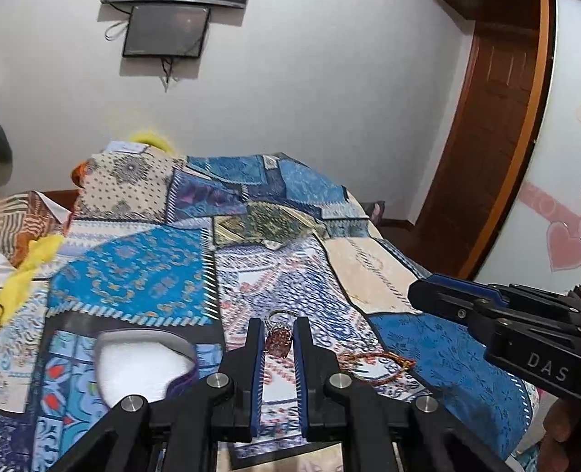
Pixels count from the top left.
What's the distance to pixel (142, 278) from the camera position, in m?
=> 0.324 metres or so.
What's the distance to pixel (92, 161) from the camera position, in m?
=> 0.550 metres or so.
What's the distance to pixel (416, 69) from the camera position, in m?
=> 1.609 metres or so.
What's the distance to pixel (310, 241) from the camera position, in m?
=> 0.427 metres or so.
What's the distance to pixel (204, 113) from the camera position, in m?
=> 1.353 metres or so.
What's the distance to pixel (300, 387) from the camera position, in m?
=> 0.078 metres or so.
